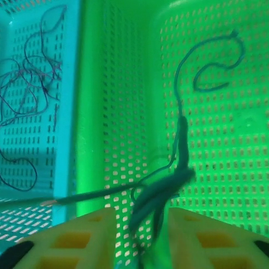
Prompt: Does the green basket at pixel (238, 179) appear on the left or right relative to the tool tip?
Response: Right, I think.

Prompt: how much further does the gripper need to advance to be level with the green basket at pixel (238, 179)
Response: About 102 millimeters, forward only.

